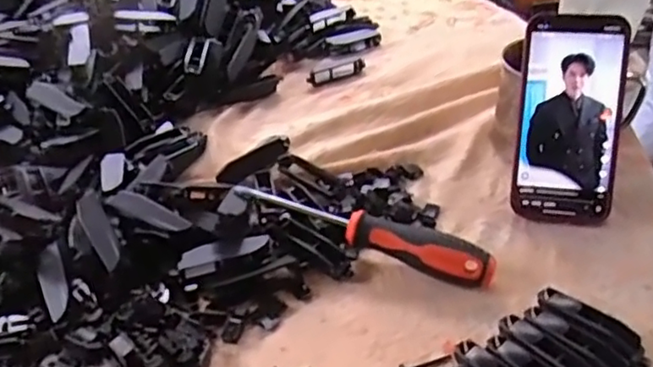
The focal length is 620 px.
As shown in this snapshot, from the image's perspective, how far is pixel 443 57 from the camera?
68.3 cm

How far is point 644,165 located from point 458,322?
0.242 metres

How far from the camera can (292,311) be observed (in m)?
0.438

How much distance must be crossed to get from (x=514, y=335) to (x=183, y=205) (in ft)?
0.914

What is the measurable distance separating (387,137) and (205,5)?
265 mm

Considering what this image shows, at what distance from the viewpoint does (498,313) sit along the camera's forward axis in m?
0.425

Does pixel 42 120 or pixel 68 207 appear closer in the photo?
pixel 68 207

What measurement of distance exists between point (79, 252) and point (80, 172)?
3.31 inches

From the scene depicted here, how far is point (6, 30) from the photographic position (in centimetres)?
60.5

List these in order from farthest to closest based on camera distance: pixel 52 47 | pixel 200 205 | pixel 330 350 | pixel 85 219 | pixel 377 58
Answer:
1. pixel 377 58
2. pixel 52 47
3. pixel 200 205
4. pixel 85 219
5. pixel 330 350

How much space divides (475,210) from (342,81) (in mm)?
232

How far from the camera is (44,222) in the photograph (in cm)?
45.1

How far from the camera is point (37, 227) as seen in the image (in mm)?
448

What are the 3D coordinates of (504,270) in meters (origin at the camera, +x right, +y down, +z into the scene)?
(0.130, 0.064, 0.453)

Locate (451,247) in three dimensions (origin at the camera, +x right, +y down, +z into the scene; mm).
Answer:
(89, 45, 440)

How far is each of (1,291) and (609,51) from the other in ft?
1.548

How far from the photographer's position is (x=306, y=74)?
66.8 centimetres

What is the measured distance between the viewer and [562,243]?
1.550ft

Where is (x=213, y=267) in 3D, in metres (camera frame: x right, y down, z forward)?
(-0.084, 0.063, 0.460)

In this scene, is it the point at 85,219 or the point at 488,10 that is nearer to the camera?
the point at 85,219

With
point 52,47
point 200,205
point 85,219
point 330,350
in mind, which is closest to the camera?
point 330,350

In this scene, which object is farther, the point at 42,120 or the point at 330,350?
the point at 42,120

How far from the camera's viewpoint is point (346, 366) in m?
0.402
